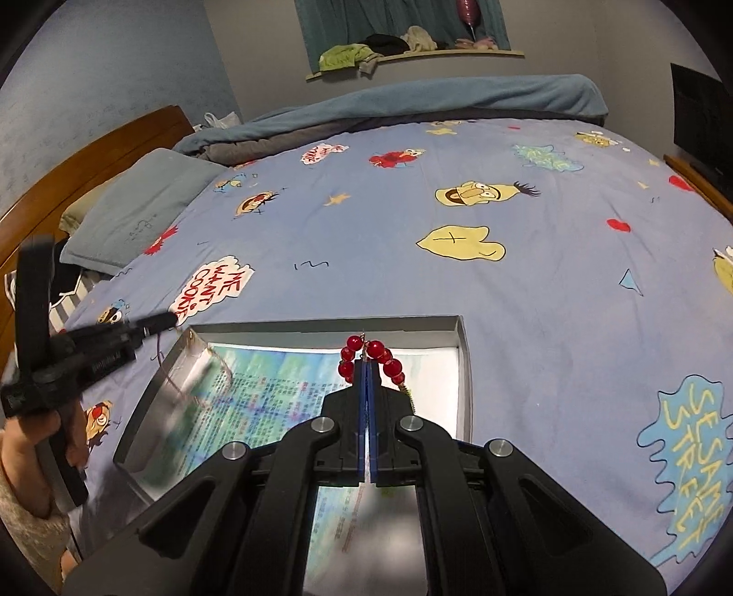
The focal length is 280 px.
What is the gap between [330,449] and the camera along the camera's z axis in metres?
0.073

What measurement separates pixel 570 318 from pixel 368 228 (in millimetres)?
275

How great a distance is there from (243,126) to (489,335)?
1276 millimetres

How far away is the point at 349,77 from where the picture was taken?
1.600 m

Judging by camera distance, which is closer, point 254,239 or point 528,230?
point 528,230

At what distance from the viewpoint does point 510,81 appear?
65.9 centimetres

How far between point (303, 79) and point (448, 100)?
5.029 ft

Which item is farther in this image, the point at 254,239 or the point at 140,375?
the point at 254,239

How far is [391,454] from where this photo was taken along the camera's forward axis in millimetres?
71

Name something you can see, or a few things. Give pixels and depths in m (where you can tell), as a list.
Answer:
- bed (527, 275): 0.235 m
- red bead bracelet (375, 348)
- shallow box (463, 362)

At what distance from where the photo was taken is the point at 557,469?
0.384 feet

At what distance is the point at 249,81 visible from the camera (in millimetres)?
1647

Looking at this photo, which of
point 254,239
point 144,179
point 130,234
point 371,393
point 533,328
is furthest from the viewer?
point 144,179

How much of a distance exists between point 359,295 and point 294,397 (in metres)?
0.120

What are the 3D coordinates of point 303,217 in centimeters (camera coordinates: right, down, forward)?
(-10.1, -14.2, 46.6)

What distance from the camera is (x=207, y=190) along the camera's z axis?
0.848 metres

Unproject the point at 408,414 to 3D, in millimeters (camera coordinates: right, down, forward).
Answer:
(15, 38, 88)

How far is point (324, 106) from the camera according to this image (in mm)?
879
